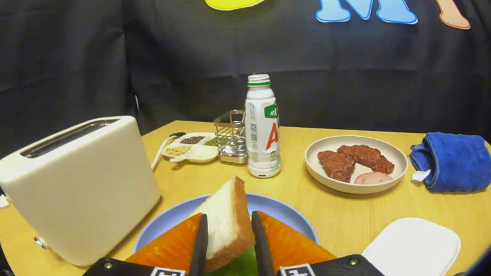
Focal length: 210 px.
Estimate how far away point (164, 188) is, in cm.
37.8
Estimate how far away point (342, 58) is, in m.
0.52
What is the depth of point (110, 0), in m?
0.73
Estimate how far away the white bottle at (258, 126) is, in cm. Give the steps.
Physical span ~ 6.0 cm
Edges: (244, 127), (279, 125)
Apparent span = sqrt((279 - 244)**2 + (127 - 125)**2) = 35 px
Distance = focal length * physical span / apparent span = 210 * 6.0 / 35 = 36.0 cm
